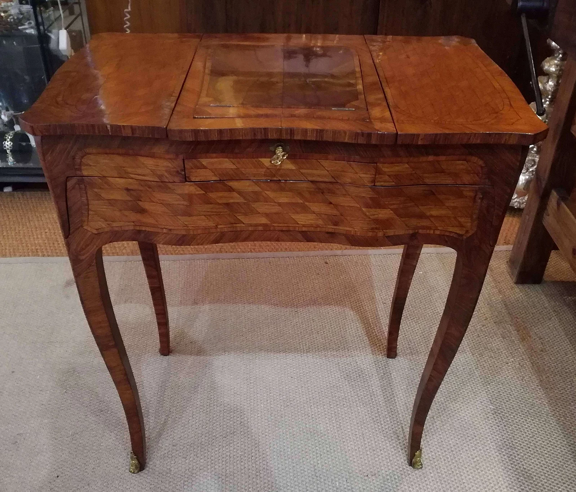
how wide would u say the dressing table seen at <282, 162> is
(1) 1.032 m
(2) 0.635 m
(2)
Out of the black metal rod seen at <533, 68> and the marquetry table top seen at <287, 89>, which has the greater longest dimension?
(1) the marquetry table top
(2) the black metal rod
(1)
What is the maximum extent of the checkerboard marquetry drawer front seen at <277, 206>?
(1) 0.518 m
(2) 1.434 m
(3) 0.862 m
(1)
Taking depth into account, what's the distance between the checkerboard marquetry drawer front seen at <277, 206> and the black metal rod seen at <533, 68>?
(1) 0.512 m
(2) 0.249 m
(1)
